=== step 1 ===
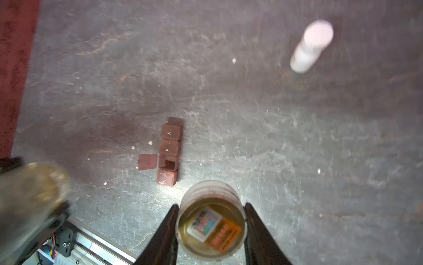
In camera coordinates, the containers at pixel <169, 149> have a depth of 0.295 m.
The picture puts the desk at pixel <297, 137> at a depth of 0.253 m.
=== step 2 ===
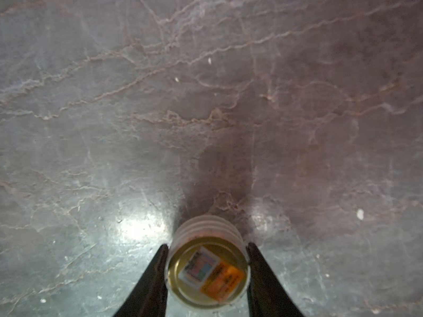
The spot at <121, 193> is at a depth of 0.101 m.
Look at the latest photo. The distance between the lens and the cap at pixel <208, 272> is 0.079 m.
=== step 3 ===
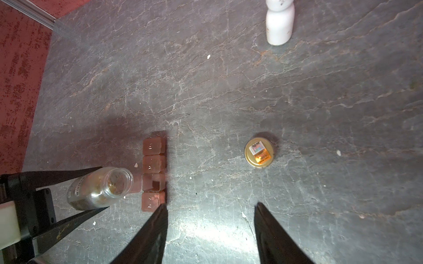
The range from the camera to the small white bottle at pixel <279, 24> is 0.188 m.
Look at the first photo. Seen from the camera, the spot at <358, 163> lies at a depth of 0.227 m.
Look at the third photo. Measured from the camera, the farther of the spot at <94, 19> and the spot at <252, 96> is the spot at <94, 19>.
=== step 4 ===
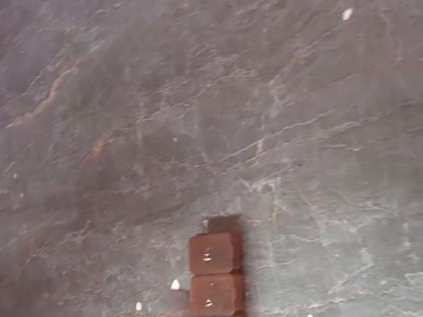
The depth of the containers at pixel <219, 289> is 0.262 m.
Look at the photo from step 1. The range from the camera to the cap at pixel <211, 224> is 0.078 m.
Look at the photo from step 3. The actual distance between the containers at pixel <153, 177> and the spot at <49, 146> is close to 0.434 m.
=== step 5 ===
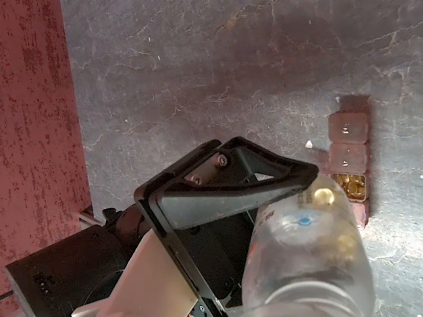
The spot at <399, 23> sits 0.281 m from the camera.
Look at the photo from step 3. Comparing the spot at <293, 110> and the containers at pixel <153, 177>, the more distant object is the containers at pixel <153, 177>.
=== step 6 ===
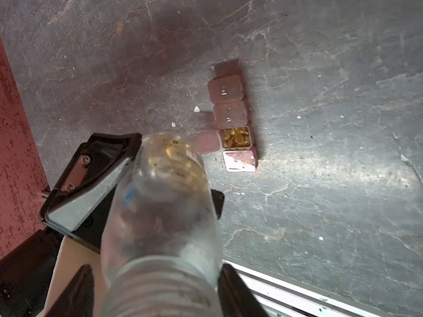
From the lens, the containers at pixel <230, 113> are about 0.316 m away.
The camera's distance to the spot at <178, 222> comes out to 0.094 m.
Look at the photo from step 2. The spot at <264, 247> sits 0.109 m from the camera.
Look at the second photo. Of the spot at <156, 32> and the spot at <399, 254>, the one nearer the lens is the spot at <156, 32>.
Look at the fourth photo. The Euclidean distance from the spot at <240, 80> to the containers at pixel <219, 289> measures 0.158 m.
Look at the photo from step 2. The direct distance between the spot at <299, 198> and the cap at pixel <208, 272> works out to 0.061 m.
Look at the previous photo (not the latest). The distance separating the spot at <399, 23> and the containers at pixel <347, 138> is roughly 0.107 m.
